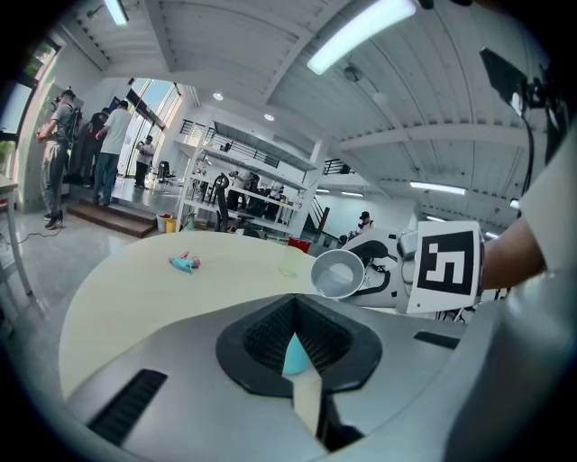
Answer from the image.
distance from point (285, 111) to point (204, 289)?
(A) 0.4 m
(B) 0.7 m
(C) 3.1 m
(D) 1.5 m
C
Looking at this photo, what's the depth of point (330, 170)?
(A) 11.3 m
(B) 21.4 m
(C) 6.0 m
C
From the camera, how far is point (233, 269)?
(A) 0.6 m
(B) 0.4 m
B
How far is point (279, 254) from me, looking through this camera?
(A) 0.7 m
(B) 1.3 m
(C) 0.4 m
A
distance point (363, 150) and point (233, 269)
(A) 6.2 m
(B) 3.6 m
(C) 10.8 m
B
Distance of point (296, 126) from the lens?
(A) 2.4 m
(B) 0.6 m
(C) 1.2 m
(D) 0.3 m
A
